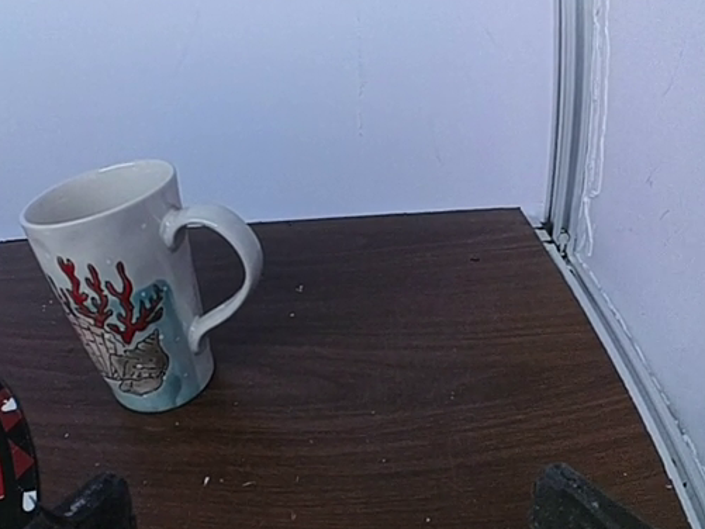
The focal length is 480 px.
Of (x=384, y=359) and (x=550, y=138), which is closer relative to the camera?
(x=384, y=359)

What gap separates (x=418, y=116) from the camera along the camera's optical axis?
44.7cm

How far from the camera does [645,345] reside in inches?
13.33

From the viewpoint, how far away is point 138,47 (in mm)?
415

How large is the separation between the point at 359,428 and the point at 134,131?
1.277 feet

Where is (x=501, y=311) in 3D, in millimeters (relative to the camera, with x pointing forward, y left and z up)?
(338, -109, -35)

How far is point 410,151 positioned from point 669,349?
0.990 ft

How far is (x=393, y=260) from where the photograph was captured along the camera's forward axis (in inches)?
16.22

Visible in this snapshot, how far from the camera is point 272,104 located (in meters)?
0.445

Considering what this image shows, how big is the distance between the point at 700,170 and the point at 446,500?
0.833 ft

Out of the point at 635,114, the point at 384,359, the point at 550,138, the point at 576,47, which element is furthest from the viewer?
the point at 550,138

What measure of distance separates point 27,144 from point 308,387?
45.9cm

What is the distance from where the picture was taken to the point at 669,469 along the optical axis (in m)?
0.203

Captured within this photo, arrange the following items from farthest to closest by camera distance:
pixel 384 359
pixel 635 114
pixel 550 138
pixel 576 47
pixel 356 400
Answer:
pixel 550 138
pixel 576 47
pixel 635 114
pixel 384 359
pixel 356 400

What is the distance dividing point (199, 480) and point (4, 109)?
49.8cm

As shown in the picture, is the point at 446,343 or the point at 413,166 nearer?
the point at 446,343

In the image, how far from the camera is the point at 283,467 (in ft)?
0.779

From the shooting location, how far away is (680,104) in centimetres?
26.3

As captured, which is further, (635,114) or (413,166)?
(413,166)

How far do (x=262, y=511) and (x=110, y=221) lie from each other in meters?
0.159

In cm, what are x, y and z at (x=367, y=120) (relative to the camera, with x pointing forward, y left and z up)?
(45.1, -1.6, 14.0)

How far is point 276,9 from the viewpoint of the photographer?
0.397 metres

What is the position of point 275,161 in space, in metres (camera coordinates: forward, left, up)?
(0.475, 0.078, 0.105)
